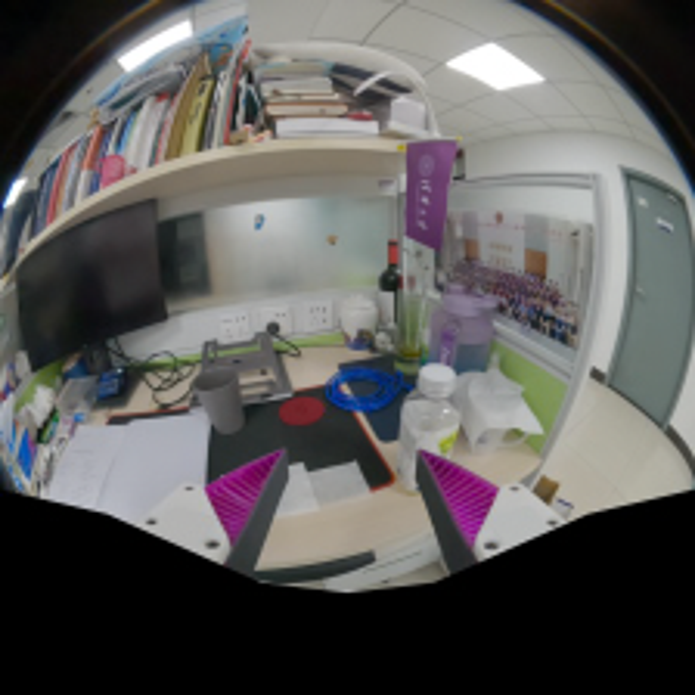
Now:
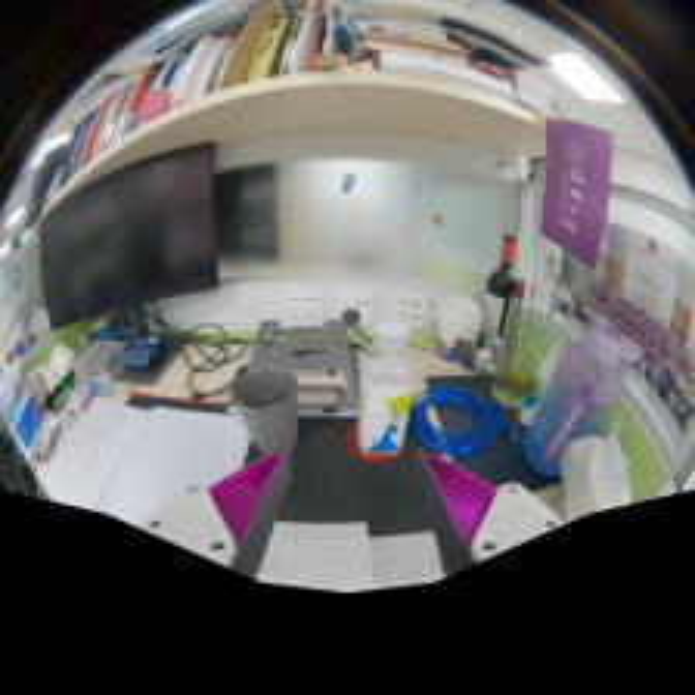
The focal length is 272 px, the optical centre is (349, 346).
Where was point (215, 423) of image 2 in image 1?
[183, 423]
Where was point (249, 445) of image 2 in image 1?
[211, 430]
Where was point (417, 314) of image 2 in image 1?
[324, 318]
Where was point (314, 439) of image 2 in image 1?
[257, 417]
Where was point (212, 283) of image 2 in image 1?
[162, 317]
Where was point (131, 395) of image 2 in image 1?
[109, 417]
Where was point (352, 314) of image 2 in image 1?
[273, 326]
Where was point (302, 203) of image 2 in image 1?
[225, 242]
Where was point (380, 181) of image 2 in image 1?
[284, 217]
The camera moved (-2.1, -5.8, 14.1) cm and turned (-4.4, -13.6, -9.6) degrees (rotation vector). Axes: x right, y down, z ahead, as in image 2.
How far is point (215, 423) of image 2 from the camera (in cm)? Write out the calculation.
Match in image 1: (183, 423)
Lens distortion: too large to triangulate
Depth ≈ 38.0 cm
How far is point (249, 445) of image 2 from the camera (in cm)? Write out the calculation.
Match in image 1: (211, 430)
Lens distortion: too large to triangulate
Depth ≈ 35.0 cm
